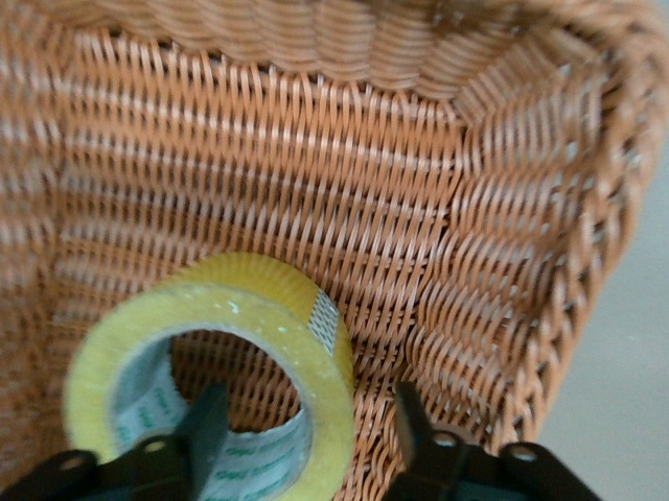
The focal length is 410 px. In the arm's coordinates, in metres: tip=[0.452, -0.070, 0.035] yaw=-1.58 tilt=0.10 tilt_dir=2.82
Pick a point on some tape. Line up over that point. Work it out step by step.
Tape: pixel (121, 396)
Going straight down, the gripper lands at: (310, 399)
Offset right in the picture ≈ -0.075 m
Offset up in the picture ≈ 0.004 m
Picture right, in the arm's axes = (cos(yaw), sin(yaw)) = (cos(-1.58), sin(-1.58)) = (-0.009, -1.000)
Picture up, in the arm's axes = (-sin(yaw), cos(yaw)) = (1.000, -0.009)
Move = offset right × picture right + offset up × picture up = -0.075 × (-0.009, -1.000) + 0.004 × (1.000, -0.009) = (0.005, 0.075) m
New position = tip + move = (0.452, -0.070) + (0.005, 0.075) = (0.457, 0.005) m
Distance to move = √(0.005² + 0.075²) = 0.075 m
Lined up already (within 0.02 m)? 0.075 ≥ 0.02, so no
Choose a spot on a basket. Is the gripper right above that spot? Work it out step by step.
Basket: pixel (446, 159)
Going straight down, the gripper lands at: (310, 399)
Offset right in the picture ≈ 0.056 m
Offset up in the picture ≈ 0.095 m
Picture right, in the arm's axes = (cos(yaw), sin(yaw)) = (cos(-1.58), sin(-1.58)) = (-0.009, -1.000)
Picture up, in the arm's axes = (-sin(yaw), cos(yaw)) = (1.000, -0.009)
Move = offset right × picture right + offset up × picture up = 0.056 × (-0.009, -1.000) + 0.095 × (1.000, -0.009) = (0.094, -0.057) m
New position = tip + move = (0.452, -0.070) + (0.094, -0.057) = (0.546, -0.127) m
Distance to move = √(0.094² + (-0.057)²) = 0.110 m
Lined up (within 0.02 m)? 0.110 ≥ 0.02, so no
